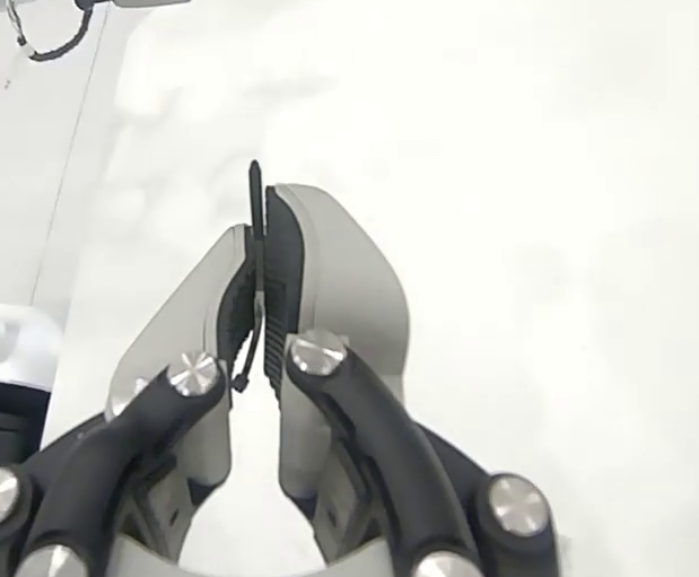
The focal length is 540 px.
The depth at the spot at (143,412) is 8 cm.
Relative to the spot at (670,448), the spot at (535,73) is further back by 9 cm.
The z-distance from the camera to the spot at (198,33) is 46 cm.
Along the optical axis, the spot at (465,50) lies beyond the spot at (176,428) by 32 cm.
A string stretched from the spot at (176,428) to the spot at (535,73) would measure 37 cm.
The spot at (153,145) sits 42 cm from the camera.
